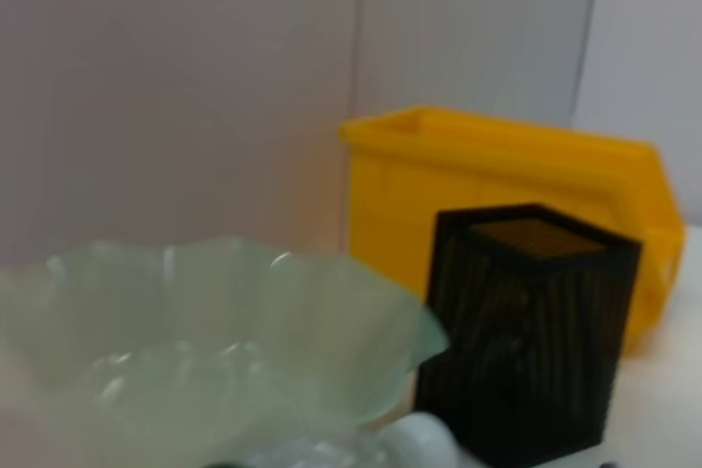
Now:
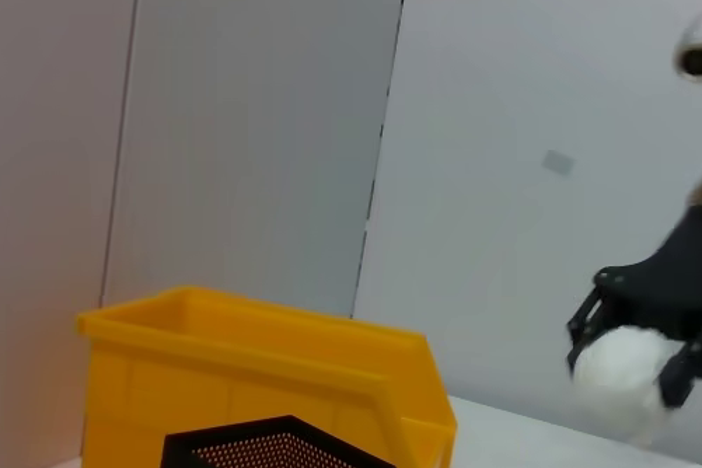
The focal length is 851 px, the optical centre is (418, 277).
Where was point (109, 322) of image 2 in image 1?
[367, 128]
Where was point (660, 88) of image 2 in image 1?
out of view
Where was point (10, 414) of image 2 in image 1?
[284, 214]
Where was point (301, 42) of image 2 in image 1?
out of view
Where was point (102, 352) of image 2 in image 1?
[362, 156]
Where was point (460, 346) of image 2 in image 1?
[681, 169]
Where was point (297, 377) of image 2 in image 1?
[538, 175]
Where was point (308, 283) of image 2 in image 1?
[529, 106]
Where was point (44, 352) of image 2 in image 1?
[308, 161]
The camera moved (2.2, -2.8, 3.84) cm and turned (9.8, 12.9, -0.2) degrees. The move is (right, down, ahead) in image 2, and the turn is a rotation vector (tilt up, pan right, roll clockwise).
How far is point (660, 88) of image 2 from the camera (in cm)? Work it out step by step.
Same point in image 1: out of view, so can't triangulate
Depth ≈ 82.8 cm
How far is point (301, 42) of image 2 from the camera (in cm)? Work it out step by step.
Same point in image 1: out of view, so can't triangulate
Depth ≈ 74.3 cm
